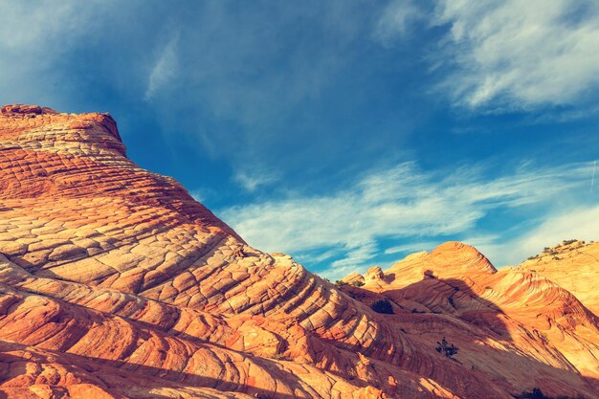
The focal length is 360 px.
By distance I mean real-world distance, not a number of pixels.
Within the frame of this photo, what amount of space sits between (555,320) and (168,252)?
55.8 meters

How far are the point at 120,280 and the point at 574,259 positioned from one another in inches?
3351

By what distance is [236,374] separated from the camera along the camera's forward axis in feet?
60.3

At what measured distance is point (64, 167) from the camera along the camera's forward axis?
132ft

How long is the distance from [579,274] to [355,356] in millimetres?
66008

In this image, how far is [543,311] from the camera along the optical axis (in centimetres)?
5362

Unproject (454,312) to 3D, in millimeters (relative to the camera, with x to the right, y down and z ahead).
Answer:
(24479, 17885, 56562)

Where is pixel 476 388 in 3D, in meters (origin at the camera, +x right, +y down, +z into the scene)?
(15.58, 16.72, 31.52)

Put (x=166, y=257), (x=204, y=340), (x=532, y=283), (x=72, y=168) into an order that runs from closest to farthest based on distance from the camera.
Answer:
(x=204, y=340), (x=166, y=257), (x=72, y=168), (x=532, y=283)

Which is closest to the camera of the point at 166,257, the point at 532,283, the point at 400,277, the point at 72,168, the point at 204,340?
the point at 204,340

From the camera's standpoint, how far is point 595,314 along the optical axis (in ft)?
197

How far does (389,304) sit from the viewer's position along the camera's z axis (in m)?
53.6

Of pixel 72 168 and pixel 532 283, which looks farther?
pixel 532 283

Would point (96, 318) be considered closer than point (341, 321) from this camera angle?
Yes

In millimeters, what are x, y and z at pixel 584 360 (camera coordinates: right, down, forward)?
(36946, 20864, 46344)

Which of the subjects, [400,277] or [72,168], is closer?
[72,168]

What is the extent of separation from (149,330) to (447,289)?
5395 cm

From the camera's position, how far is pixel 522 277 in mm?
57781

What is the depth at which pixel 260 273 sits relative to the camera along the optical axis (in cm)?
3316

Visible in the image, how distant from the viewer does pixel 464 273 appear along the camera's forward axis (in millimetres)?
66250

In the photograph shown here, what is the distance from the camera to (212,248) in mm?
35312

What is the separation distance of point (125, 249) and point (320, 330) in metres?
17.7

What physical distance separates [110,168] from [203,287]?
23.1 meters
